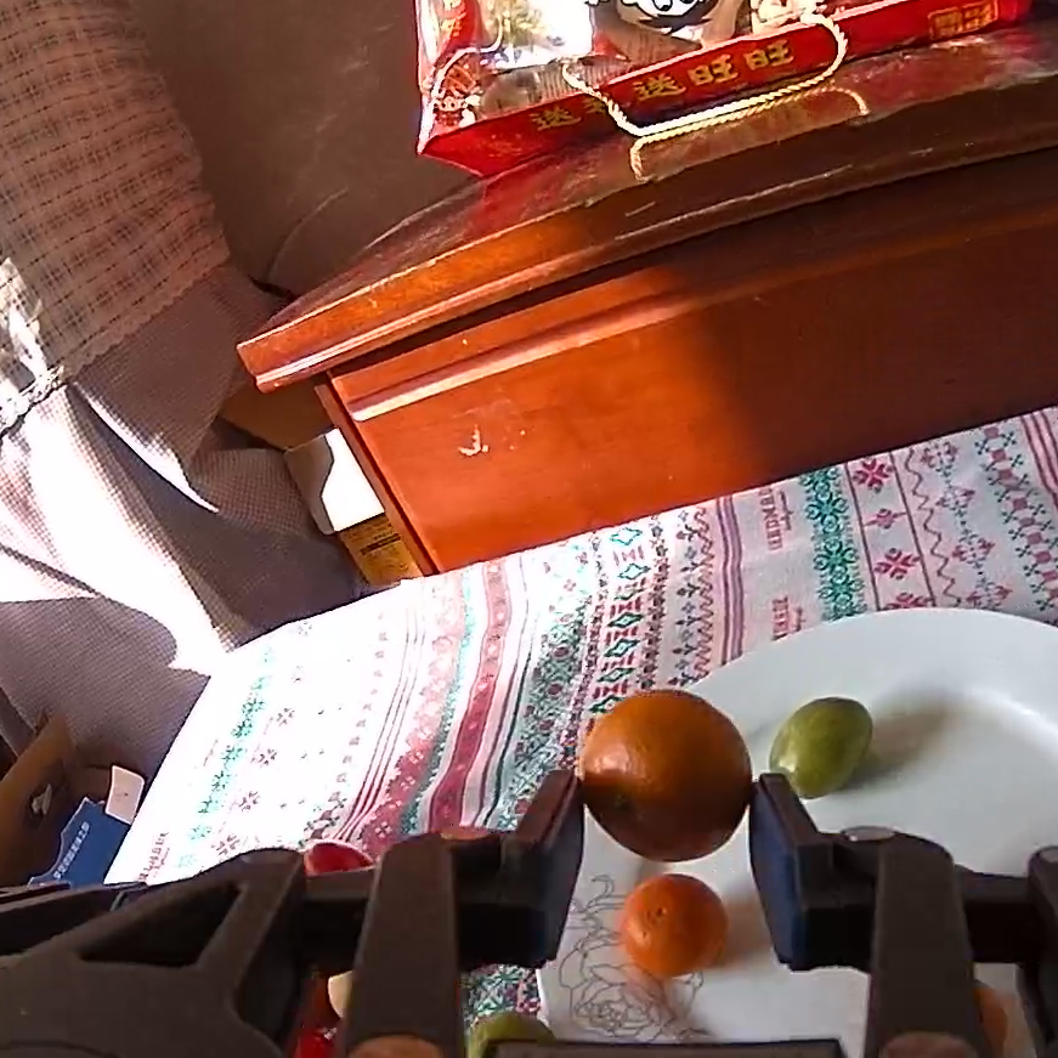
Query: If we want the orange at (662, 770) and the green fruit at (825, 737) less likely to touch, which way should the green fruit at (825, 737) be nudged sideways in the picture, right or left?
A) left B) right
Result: B) right
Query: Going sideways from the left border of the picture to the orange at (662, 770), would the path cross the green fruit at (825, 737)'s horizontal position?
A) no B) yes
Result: A) no
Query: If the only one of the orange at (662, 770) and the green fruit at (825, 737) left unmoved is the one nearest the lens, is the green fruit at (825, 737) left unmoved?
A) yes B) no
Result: B) no
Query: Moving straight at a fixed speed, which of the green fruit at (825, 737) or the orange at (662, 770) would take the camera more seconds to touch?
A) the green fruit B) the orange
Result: A) the green fruit
